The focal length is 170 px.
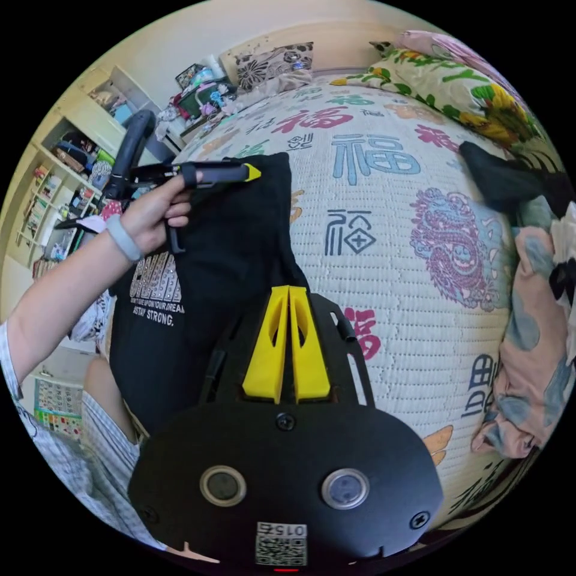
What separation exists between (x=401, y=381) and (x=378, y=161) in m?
0.259

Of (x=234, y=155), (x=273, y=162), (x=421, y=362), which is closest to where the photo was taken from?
(x=421, y=362)

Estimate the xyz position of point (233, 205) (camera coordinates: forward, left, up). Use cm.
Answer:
(20.8, 7.7, 12.2)

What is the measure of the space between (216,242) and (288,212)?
0.103 meters

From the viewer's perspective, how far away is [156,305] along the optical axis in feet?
0.781

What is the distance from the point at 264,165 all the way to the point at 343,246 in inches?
7.59

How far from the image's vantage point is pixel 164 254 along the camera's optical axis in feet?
0.899

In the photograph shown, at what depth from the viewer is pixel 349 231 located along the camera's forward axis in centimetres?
15.4

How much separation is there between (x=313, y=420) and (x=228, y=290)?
0.163 meters

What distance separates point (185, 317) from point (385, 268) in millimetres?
235

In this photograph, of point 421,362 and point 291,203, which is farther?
point 291,203

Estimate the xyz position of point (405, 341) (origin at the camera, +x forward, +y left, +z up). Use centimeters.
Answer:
(11.2, -9.3, -3.8)

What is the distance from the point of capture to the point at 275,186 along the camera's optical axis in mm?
197

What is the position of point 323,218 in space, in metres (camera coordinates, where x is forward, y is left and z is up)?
(0.168, -0.037, 0.080)

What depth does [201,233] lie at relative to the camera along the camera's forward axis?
218 mm

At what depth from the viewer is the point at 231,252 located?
192mm

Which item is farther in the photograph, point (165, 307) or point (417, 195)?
point (165, 307)

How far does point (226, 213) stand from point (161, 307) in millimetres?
184

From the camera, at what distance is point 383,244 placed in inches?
5.47

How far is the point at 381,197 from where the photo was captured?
0.153m

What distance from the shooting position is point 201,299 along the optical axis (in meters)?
0.188

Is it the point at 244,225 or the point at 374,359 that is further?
the point at 244,225

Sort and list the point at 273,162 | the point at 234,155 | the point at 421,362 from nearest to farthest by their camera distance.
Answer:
1. the point at 421,362
2. the point at 273,162
3. the point at 234,155
